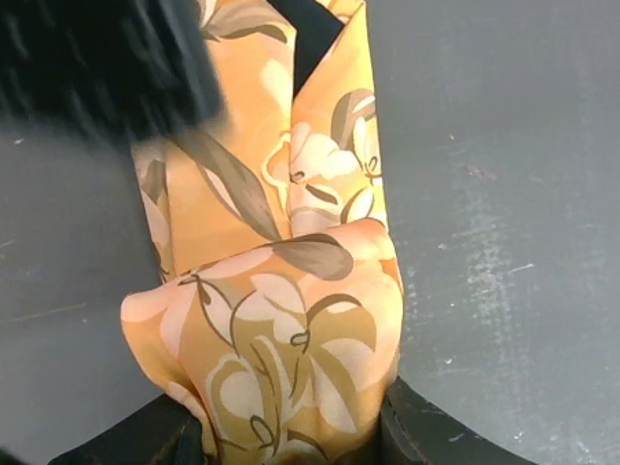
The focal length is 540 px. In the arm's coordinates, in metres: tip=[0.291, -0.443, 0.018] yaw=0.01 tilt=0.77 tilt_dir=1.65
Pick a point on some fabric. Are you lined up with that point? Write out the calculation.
Fabric: at (267, 330)
Where the gripper would land if lowered straight down: (295, 360)
Gap right in the image ≈ -0.001 m
Gap up in the image ≈ 0.018 m
Image right, in the arm's axes = (cos(yaw), sin(yaw)) = (cos(0.01), sin(0.01)) = (1.000, 0.010)
Image up, in the arm's axes = (-sin(yaw), cos(yaw)) = (-0.010, 1.000)
Move = gap right × image right + gap up × image up = -0.001 × (1.000, 0.010) + 0.018 × (-0.010, 1.000) = (-0.001, 0.018) m
New position = tip + move = (0.291, -0.443) + (-0.001, 0.018) = (0.290, -0.425) m
Distance to move = √((-0.001)² + 0.018²) = 0.018 m
Lined up (within 0.02 m)? 0.018 < 0.02, so yes
